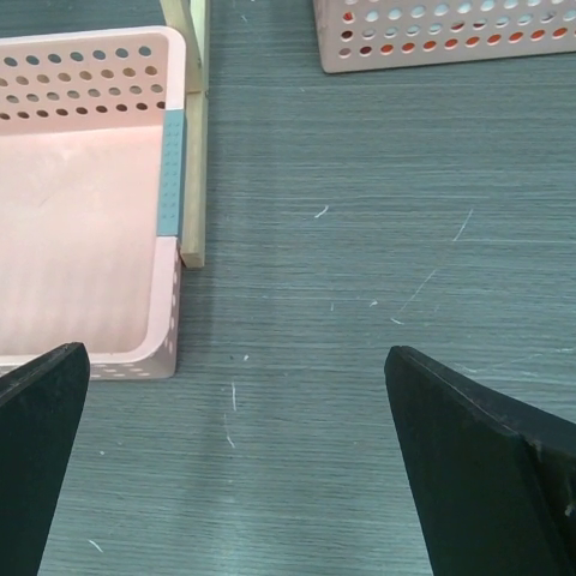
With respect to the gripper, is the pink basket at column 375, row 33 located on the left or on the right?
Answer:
Measured against the claw, the pink basket at column 375, row 33 lies right.
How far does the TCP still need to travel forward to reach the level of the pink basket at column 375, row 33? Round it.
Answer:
The gripper's remaining advance to be level with the pink basket at column 375, row 33 is 11 in.
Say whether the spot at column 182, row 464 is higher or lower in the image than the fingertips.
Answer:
In the image, the spot at column 182, row 464 appears lower than the fingertips.
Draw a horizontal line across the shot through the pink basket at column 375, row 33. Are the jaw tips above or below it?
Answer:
The jaw tips appear below the pink basket at column 375, row 33 in the shot.
